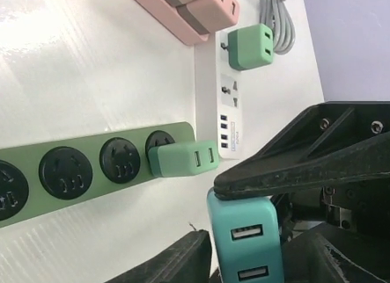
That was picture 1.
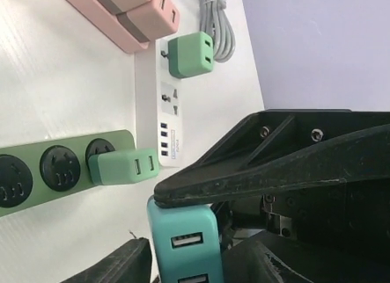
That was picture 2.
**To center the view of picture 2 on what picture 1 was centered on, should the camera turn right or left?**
left

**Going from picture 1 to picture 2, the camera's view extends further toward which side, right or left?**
right

